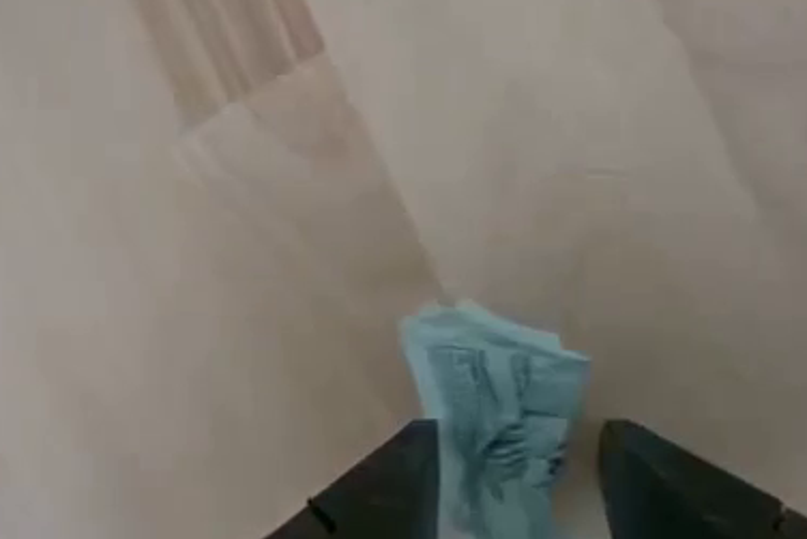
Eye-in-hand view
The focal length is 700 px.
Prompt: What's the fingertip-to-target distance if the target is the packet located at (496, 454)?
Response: 0.004 m.

